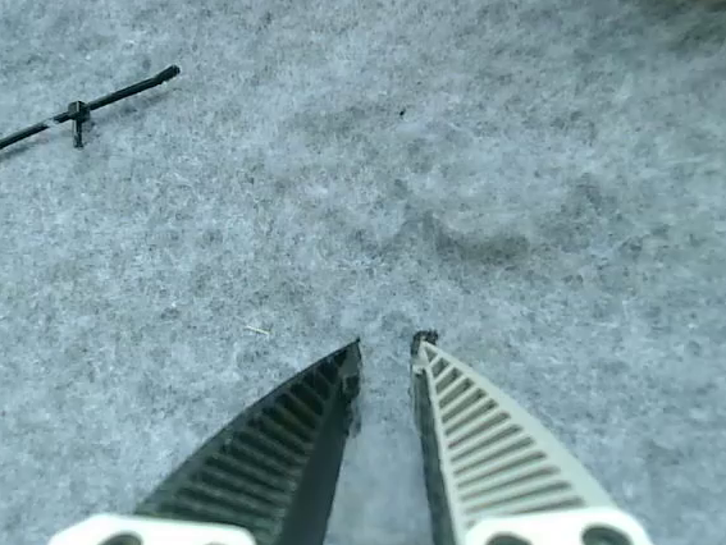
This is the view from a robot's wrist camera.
Query: Roughly how far is the point at column 450, row 40 from the point at column 494, row 230 in the actual scene? Report lengths in mm. Return JSON.
Result: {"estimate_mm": 49}
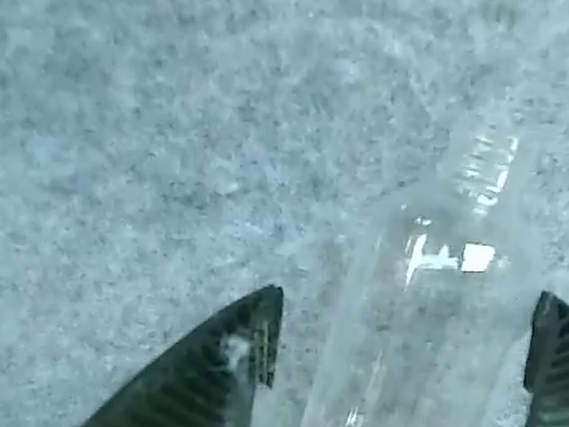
Query: Roughly how far is the point at column 299, row 336 from the point at column 38, row 290 in the actual scene? Report lengths in mm. Return JSON.
Result: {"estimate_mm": 67}
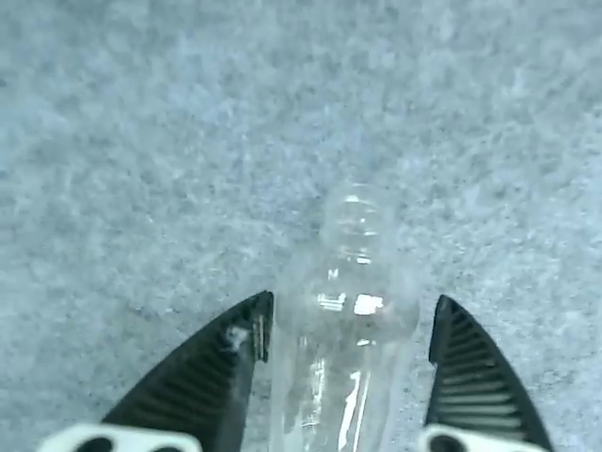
Query: Roughly how far is the point at column 442, row 394 from the point at column 394, row 323 in the actual scene? Report lengths in mm. Return JSON.
Result: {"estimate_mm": 54}
